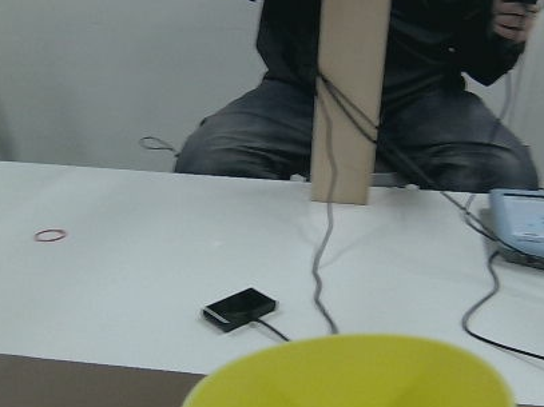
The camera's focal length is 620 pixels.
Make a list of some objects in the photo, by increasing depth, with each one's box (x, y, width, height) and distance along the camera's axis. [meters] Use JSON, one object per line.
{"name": "small black device", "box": [202, 287, 75, 45], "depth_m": 0.701}
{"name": "red rubber band", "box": [33, 228, 34, 15], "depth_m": 0.871}

